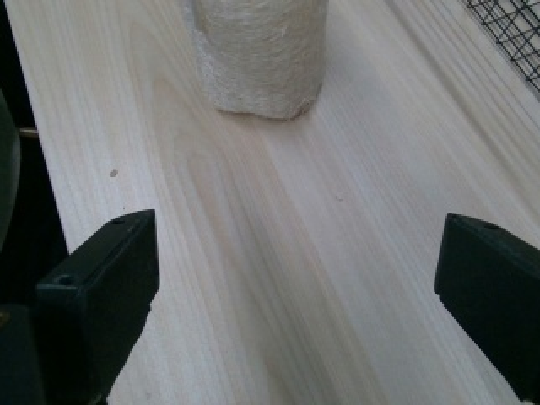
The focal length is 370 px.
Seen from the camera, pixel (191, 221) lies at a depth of 0.175 m.
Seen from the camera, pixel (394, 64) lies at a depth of 0.198 m.
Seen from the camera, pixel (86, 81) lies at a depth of 0.202 m.
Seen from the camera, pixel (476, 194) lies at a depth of 0.176 m.
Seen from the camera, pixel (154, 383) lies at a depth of 0.154 m.
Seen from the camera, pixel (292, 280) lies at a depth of 0.166 m.
